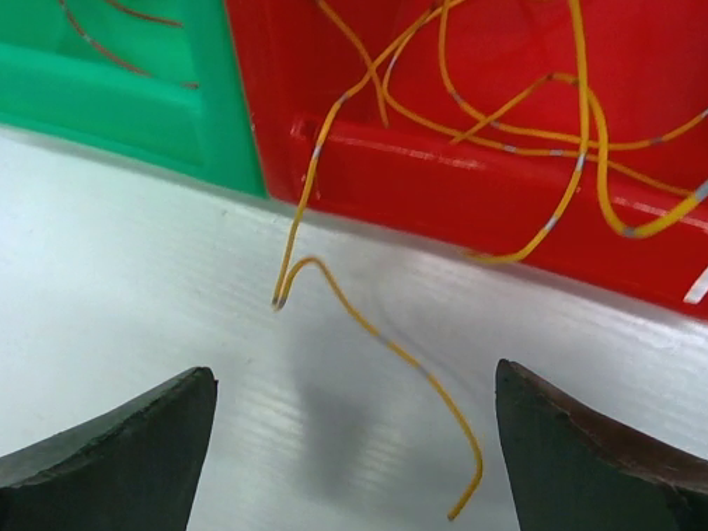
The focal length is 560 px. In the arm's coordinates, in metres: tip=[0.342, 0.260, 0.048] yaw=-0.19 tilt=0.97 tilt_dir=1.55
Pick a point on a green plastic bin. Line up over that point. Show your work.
Green plastic bin: pixel (3, 56)
Where the gripper would land: (376, 373)
Gap right in the picture ≈ -0.092 m
Gap up in the picture ≈ 0.090 m
Picture right, in the arm's axes = (cos(yaw), sin(yaw)) = (cos(-0.19), sin(-0.19)) = (0.982, -0.189)
Picture up, in the arm's axes = (-sin(yaw), cos(yaw)) = (0.189, 0.982)
Move = gap right * picture right + gap up * picture up = -0.092 * (0.982, -0.189) + 0.090 * (0.189, 0.982) = (-0.073, 0.106) m
New position = tip + move = (0.342, 0.260) + (-0.073, 0.106) = (0.269, 0.366) m
Length of the move = sqrt((-0.073)^2 + 0.106^2) = 0.129 m
Lined up before the move (within 0.02 m)? 0.129 >= 0.02, so no
